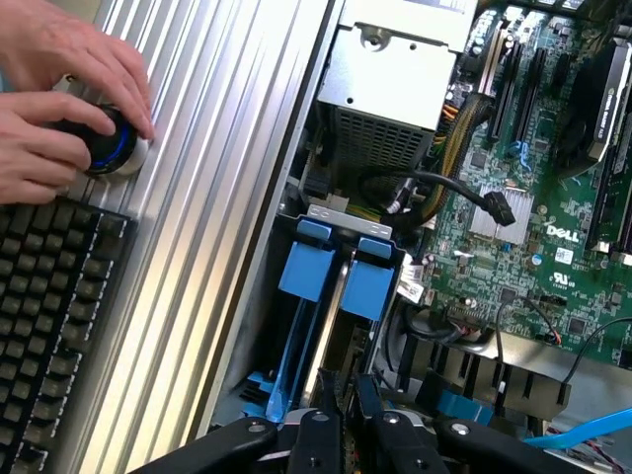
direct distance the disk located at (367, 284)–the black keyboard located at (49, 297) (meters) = 0.292
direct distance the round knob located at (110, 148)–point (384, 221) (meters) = 0.259
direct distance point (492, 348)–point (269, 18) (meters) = 0.382
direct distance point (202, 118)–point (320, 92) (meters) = 0.222
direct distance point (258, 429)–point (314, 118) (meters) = 0.168
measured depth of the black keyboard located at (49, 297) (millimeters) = 333
